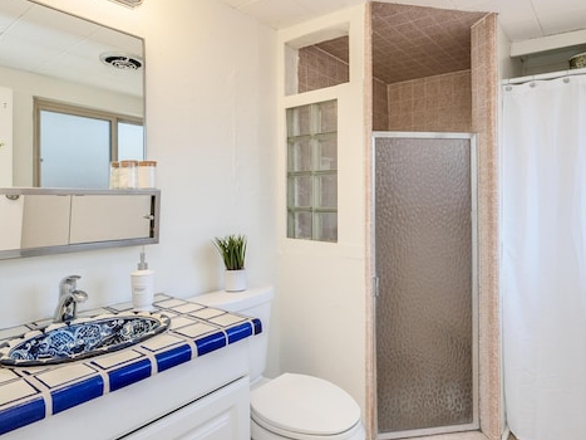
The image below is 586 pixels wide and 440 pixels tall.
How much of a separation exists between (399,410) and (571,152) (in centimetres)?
160

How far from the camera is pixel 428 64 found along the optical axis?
278 cm

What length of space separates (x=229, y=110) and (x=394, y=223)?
1025 millimetres

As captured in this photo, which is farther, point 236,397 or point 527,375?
point 527,375

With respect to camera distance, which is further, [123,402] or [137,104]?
[137,104]

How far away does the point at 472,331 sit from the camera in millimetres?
2169

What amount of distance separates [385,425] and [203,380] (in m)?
1.30

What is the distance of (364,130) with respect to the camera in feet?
6.52

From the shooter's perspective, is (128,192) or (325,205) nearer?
(128,192)

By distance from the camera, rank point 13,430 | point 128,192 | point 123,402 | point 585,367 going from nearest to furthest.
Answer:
1. point 13,430
2. point 123,402
3. point 128,192
4. point 585,367

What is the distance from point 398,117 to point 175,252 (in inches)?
88.5

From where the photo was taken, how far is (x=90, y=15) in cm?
155

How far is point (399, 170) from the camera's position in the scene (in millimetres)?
2095

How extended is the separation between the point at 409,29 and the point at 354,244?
4.08 feet

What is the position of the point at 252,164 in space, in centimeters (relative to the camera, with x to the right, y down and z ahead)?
(-21, -30, 217)

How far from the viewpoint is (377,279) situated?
2088 millimetres

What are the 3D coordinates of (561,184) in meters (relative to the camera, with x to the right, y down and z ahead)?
(1.35, -0.18, 1.94)

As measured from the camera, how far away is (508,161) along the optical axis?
2.07 metres

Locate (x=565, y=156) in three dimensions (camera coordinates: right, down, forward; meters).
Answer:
(1.36, -0.32, 1.93)

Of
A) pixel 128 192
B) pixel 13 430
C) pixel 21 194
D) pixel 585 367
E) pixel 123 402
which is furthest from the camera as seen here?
pixel 585 367

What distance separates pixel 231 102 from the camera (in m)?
2.04

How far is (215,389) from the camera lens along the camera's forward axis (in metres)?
1.35

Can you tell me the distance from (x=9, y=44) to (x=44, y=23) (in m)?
0.15
